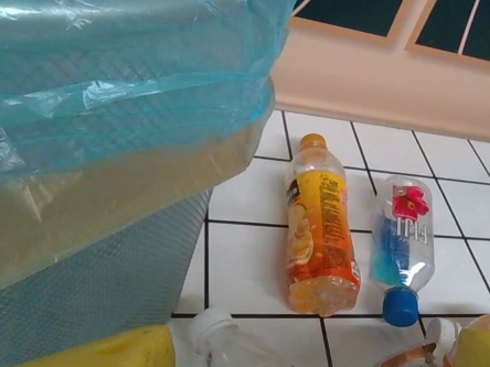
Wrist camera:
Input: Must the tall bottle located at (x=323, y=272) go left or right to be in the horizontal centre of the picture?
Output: left
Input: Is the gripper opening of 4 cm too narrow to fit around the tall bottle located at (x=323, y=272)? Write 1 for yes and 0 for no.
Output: 1
